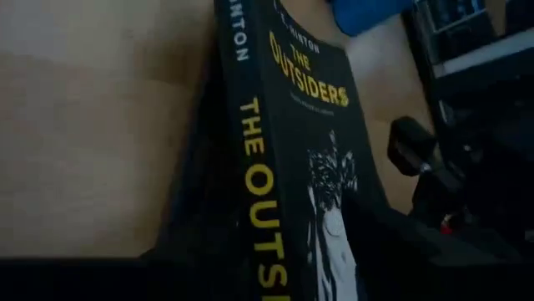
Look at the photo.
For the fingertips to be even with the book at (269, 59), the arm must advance 13 millimetres.
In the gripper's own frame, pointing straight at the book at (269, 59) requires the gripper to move up.
